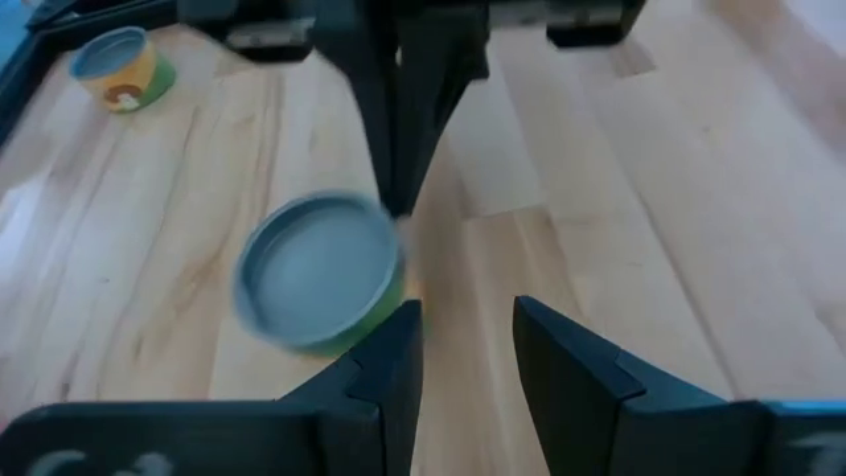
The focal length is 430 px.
> How wide is the yellow-green can located at column 122, row 70, for grasping purposes? (in m) Return JSON.
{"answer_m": 0.058}
